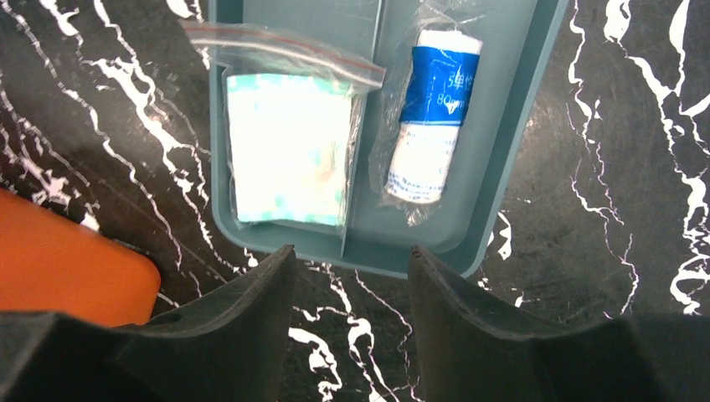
the bagged blue-and-white roll seen at x=447, y=50 lateral offset from the jaws - right by 4.3 cm
fingertip-to-tray seen at x=361, y=25 lateral offset - right by 0.6 cm
the bagged blue-and-white roll seen at x=447, y=50 z distance from camera - 15.9 cm
fingertip approach offset of the tray seen at x=361, y=25 - 10.9 cm
